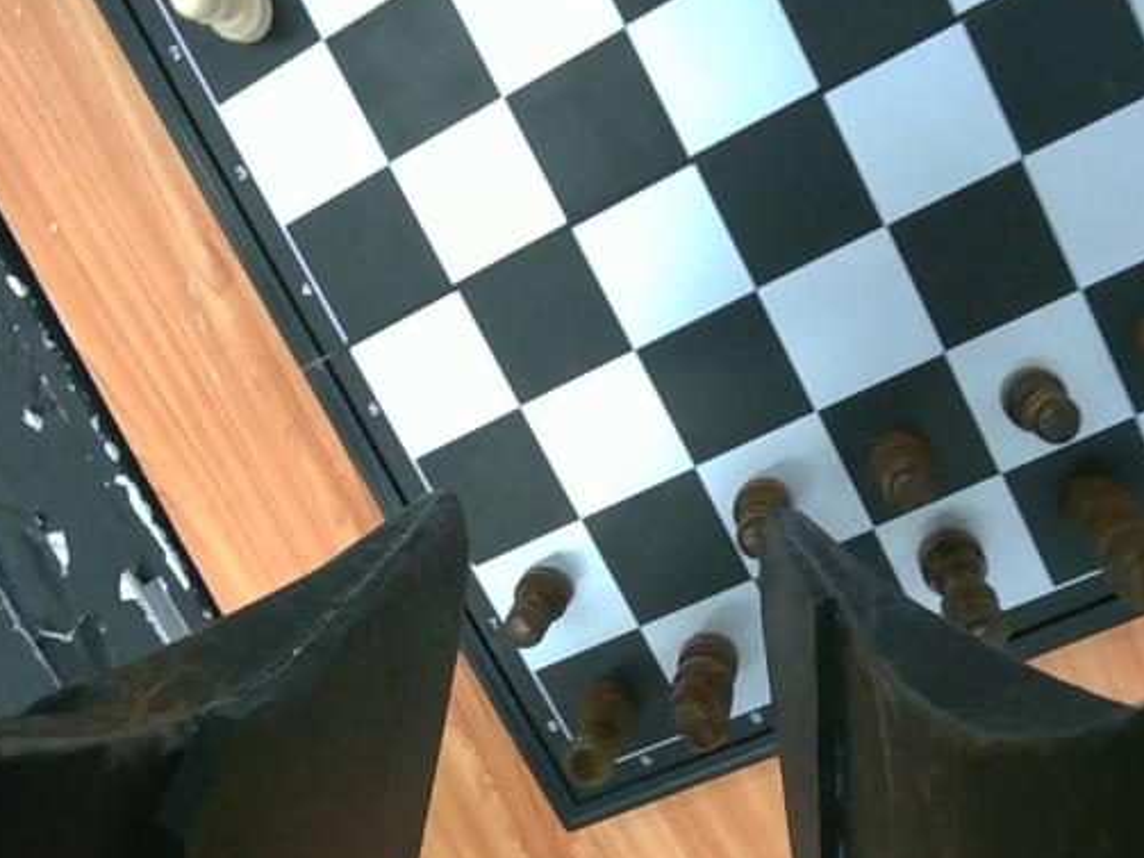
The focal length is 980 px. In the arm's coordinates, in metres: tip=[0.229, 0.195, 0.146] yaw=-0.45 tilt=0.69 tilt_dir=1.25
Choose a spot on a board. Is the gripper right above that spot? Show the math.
Board: at (719, 149)
Where the gripper would land: (673, 388)
Gap right in the picture ~ 0.012 m
Gap up in the picture ~ 0.062 m
Picture right, in the arm's axes = (cos(yaw), sin(yaw)) = (cos(-0.45), sin(-0.45)) = (0.900, -0.435)
Picture up, in the arm's axes = (-sin(yaw), cos(yaw)) = (0.435, 0.900)
Move = gap right * picture right + gap up * picture up = 0.012 * (0.900, -0.435) + 0.062 * (0.435, 0.900) = (0.038, 0.051) m
Target = tip + move = (0.229, 0.195) + (0.038, 0.051) = (0.267, 0.246) m
Distance to move = sqrt(0.038**2 + 0.051**2) = 0.064 m
Lined up (within 0.02 m)? 0.064 >= 0.02, so no
